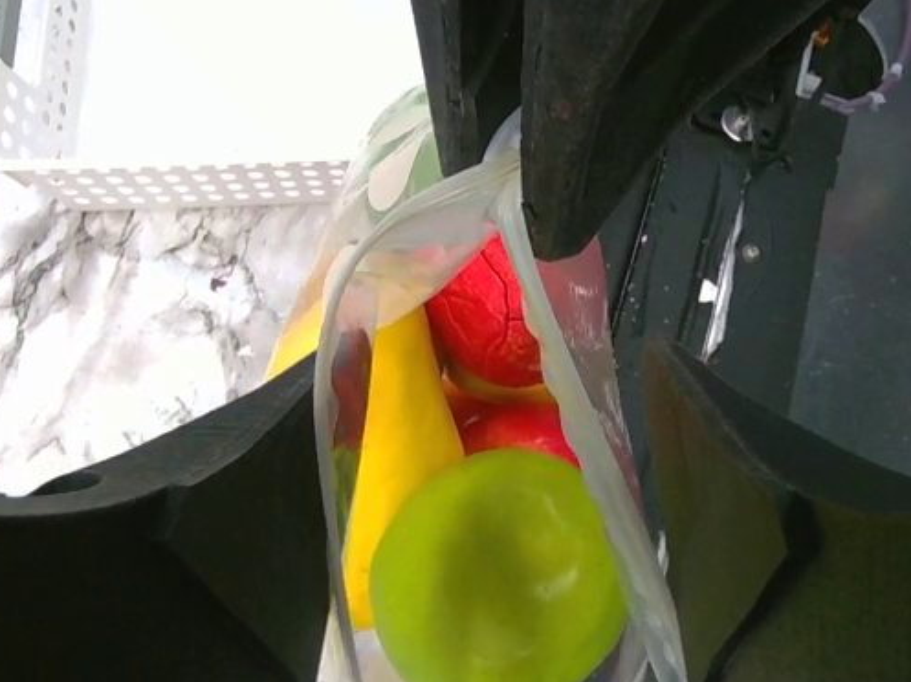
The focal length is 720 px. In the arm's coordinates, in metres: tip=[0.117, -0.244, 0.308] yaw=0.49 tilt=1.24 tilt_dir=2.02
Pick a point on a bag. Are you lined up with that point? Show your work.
Bag: pixel (407, 230)
Where the gripper would land, going straight down: (505, 349)
Gap right in the image ≈ -0.019 m
Gap up in the image ≈ 0.008 m
Image right, in the arm's axes = (cos(yaw), sin(yaw)) = (cos(0.49), sin(0.49)) = (0.882, 0.471)
Image up, in the arm's axes = (-sin(yaw), cos(yaw)) = (-0.471, 0.882)
Move = gap right × image right + gap up × image up = -0.019 × (0.882, 0.471) + 0.008 × (-0.471, 0.882) = (-0.021, -0.002) m
Goal = tip + move = (0.117, -0.244) + (-0.021, -0.002) = (0.096, -0.246) m
Length of the move = √((-0.021)² + (-0.002)²) = 0.021 m
Lined up (within 0.02 m)? 0.021 ≥ 0.02, so no
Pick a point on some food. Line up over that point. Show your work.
Food: pixel (497, 565)
Where the gripper would land, going straight down: (505, 349)
Gap right in the image ≈ 0.004 m
Gap up in the image ≈ -0.044 m
Image right, in the arm's axes = (cos(yaw), sin(yaw)) = (cos(0.49), sin(0.49)) = (0.882, 0.471)
Image up, in the arm's axes = (-sin(yaw), cos(yaw)) = (-0.471, 0.882)
Move = gap right × image right + gap up × image up = 0.004 × (0.882, 0.471) + (-0.044) × (-0.471, 0.882) = (0.024, -0.037) m
Goal = tip + move = (0.117, -0.244) + (0.024, -0.037) = (0.141, -0.281) m
Length of the move = √(0.024² + (-0.037)²) = 0.044 m
Lined up to begin with (within 0.02 m)? 0.044 ≥ 0.02, so no
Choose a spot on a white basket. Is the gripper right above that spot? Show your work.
White basket: pixel (208, 52)
Where the gripper would land, going straight down: (505, 349)
Gap right in the image ≈ -0.178 m
Gap up in the image ≈ 0.263 m
Image right, in the arm's axes = (cos(yaw), sin(yaw)) = (cos(0.49), sin(0.49)) = (0.882, 0.471)
Image up, in the arm's axes = (-sin(yaw), cos(yaw)) = (-0.471, 0.882)
Move = gap right × image right + gap up × image up = -0.178 × (0.882, 0.471) + 0.263 × (-0.471, 0.882) = (-0.281, 0.148) m
Goal = tip + move = (0.117, -0.244) + (-0.281, 0.148) = (-0.164, -0.096) m
Length of the move = √((-0.281)² + 0.148²) = 0.318 m
Lined up (within 0.02 m)? 0.318 ≥ 0.02, so no
